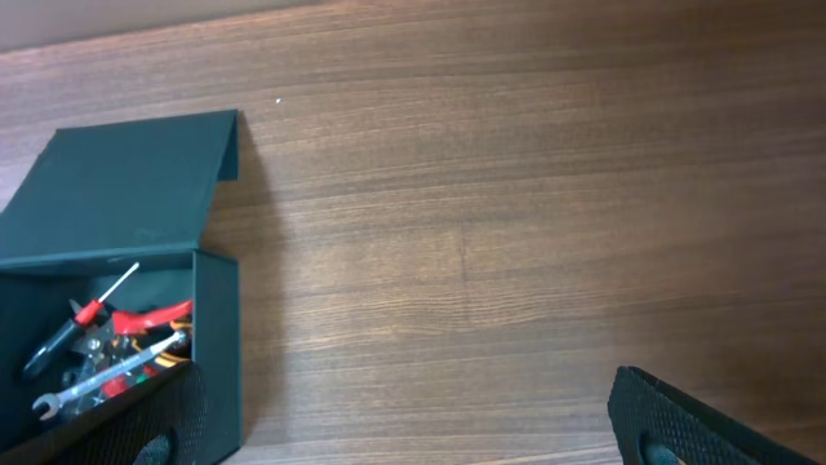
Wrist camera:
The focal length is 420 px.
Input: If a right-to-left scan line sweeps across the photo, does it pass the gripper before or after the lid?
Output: Before.
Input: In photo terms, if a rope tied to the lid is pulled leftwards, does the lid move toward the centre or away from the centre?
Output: Away from the centre.
